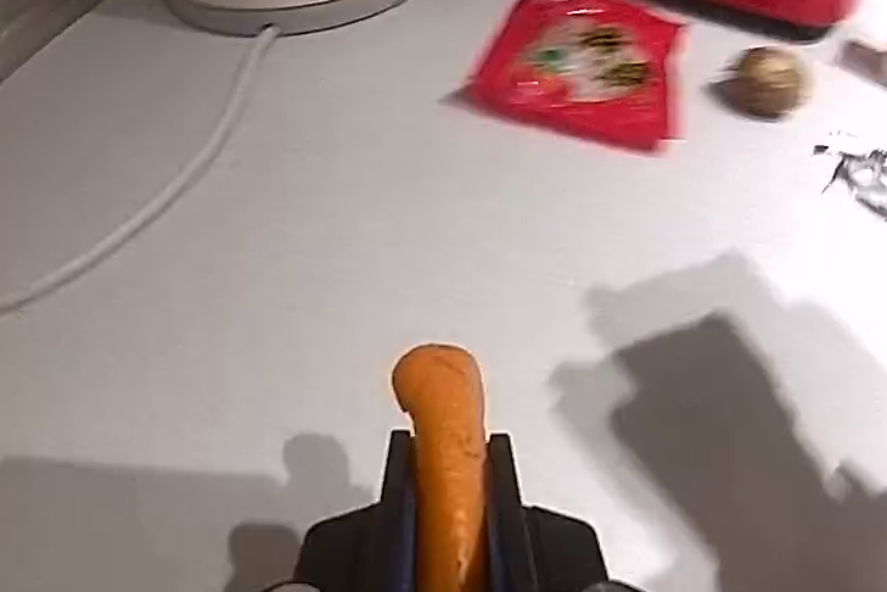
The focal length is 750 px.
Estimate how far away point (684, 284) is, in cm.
24.7
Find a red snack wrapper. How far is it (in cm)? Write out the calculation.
Pixel: (577, 61)
Edge pixels: (494, 39), (671, 85)
Apparent span = √((671 − 494)² + (85 − 39)²) = 183 px
Actual span ≈ 8.4 cm
Depth = focal length × actual span / apparent span = 750 × 8.4 / 183 = 34.4 cm
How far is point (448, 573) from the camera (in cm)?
9.7
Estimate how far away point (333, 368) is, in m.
0.224
